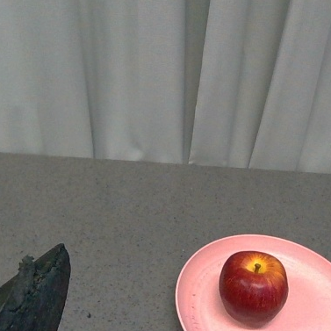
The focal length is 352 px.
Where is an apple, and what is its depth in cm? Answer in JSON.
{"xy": [253, 286], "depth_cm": 37.2}
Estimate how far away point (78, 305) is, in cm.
42.1
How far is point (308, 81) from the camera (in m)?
0.624
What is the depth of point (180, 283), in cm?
42.8
